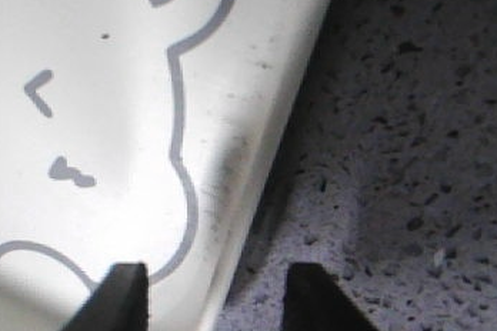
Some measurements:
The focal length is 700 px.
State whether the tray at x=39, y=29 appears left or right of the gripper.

left

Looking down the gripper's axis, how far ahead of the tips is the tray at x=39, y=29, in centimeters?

3.7cm

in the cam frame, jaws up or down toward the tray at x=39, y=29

up

